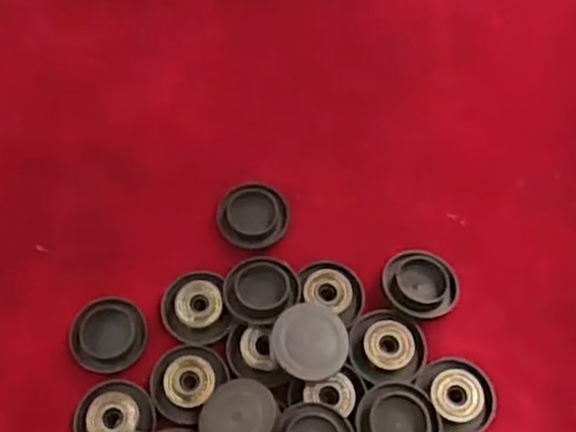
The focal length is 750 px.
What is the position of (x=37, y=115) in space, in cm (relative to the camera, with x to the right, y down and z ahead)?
(-13.0, -5.2, 38.1)

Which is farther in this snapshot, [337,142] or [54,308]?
[337,142]

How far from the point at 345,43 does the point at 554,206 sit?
5.33 inches

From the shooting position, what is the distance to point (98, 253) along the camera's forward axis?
0.345 metres

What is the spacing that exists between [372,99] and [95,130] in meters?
0.143

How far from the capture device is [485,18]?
0.406 m

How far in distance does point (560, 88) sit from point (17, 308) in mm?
290

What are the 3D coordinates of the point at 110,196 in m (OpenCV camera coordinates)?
(-0.087, -0.010, 0.362)

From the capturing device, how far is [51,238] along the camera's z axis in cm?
34.6

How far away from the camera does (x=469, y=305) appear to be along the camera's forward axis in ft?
1.110

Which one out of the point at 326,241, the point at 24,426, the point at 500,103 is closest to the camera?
the point at 24,426

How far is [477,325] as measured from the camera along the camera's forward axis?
0.336 metres

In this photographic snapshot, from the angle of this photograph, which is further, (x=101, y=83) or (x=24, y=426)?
(x=101, y=83)

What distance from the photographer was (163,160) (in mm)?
372

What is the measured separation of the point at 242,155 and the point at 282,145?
2.1 centimetres

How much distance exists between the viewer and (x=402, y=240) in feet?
1.153

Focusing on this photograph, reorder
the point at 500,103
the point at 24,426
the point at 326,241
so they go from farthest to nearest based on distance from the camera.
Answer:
1. the point at 500,103
2. the point at 326,241
3. the point at 24,426

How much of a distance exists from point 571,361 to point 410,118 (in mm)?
137

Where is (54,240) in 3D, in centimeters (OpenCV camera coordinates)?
(-11.0, 1.2, 34.6)

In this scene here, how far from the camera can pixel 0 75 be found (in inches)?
15.33

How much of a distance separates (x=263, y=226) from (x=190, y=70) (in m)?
0.103

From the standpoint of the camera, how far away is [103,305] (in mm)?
325
